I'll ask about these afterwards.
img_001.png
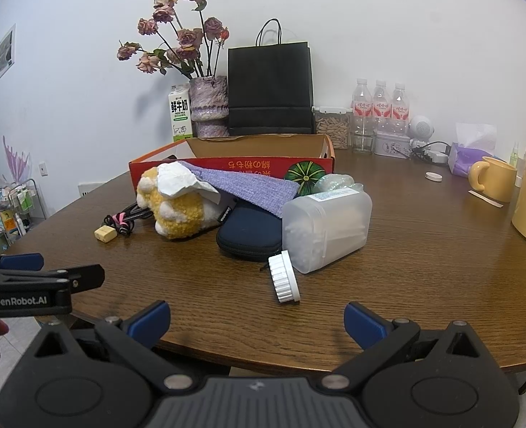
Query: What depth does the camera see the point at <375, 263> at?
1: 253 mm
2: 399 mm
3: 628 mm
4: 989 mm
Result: 1
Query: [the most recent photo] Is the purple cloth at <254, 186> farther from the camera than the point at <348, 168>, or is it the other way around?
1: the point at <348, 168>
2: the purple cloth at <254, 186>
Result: 1
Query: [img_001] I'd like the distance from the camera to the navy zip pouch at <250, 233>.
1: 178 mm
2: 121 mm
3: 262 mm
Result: 3
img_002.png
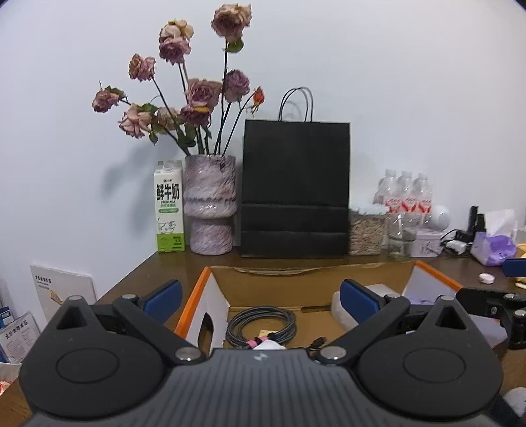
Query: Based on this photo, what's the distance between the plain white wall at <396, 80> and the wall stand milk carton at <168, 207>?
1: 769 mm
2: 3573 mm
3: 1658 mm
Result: 1
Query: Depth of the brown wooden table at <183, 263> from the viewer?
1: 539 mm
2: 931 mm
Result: 1
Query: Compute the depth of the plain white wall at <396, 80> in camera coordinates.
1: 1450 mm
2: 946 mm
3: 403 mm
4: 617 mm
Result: 4
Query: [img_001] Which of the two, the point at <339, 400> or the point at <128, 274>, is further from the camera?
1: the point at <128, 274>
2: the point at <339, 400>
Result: 1
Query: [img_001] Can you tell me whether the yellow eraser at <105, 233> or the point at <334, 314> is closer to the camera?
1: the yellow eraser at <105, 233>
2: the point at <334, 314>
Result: 2
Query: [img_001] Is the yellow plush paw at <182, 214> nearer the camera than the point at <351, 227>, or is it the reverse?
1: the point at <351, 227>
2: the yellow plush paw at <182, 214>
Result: 1
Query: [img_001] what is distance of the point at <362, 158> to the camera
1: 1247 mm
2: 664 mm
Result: 2
